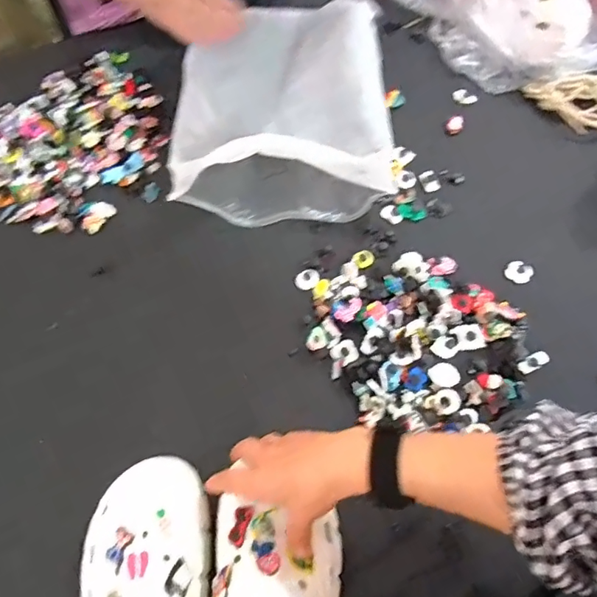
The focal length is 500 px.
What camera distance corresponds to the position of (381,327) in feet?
1.890

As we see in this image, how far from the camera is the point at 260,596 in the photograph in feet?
1.331

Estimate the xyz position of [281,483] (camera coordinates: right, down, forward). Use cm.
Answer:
(-1.3, 14.2, 38.9)

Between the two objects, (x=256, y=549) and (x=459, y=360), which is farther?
(x=459, y=360)

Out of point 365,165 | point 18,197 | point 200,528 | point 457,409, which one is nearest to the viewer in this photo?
point 200,528

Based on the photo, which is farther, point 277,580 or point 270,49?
point 270,49

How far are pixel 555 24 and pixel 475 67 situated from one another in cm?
11.2

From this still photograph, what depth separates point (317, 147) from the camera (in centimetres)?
60.1

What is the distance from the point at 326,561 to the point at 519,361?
0.303m

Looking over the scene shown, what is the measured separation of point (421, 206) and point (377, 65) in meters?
0.204

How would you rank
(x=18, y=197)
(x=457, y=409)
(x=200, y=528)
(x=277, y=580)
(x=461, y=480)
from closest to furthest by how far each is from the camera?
(x=461, y=480) < (x=277, y=580) < (x=200, y=528) < (x=457, y=409) < (x=18, y=197)

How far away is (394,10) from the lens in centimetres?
76.2

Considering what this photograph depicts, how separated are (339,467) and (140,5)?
60.3 centimetres

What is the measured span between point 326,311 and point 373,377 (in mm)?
95

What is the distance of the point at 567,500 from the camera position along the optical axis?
0.272m

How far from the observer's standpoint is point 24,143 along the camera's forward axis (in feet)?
2.190

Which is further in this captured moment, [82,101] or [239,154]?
[82,101]

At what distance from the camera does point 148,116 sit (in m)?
0.691

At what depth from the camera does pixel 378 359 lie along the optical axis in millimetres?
564

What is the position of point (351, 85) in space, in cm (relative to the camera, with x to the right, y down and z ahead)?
(7.1, -28.3, 64.5)

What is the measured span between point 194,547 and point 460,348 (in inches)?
13.49

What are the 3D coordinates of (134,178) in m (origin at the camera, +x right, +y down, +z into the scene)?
(-0.224, -0.164, 0.676)

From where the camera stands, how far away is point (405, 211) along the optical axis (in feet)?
2.116
